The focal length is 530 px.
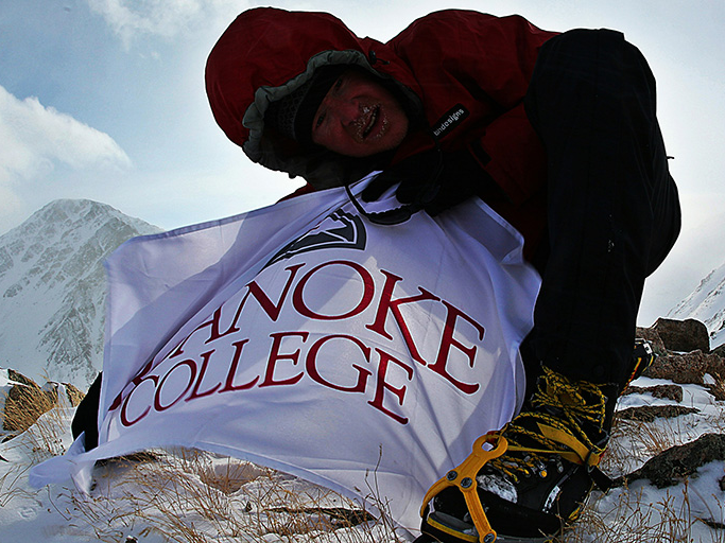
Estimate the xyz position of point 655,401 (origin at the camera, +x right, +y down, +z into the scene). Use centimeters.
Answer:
(152, 67, 274)

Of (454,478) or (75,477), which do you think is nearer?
(454,478)

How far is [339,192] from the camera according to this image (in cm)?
201

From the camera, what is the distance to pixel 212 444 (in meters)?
1.33

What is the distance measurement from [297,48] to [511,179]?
942 mm

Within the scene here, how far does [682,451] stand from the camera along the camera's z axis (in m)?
1.51

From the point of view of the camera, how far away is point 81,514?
1.54m

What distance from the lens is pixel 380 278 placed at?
156 centimetres

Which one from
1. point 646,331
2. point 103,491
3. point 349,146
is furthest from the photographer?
point 646,331

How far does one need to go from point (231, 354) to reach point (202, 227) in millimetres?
753

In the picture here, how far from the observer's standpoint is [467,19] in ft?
6.29

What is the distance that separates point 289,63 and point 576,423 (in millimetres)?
1511

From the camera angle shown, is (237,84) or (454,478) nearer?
(454,478)

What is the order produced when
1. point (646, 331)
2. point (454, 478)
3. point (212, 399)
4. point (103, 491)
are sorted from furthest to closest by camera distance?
point (646, 331) > point (103, 491) > point (212, 399) > point (454, 478)

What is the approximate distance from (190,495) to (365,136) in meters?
1.35

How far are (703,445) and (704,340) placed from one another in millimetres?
6147

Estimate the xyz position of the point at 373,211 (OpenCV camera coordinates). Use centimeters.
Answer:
(4, -20, 178)

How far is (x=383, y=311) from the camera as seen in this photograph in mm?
1500

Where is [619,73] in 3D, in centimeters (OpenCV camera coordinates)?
(61, -47, 126)

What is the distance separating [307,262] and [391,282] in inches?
11.2

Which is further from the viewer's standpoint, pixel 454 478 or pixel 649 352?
pixel 649 352

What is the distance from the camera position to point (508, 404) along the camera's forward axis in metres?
1.40

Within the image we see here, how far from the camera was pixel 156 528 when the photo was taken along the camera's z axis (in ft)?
4.41
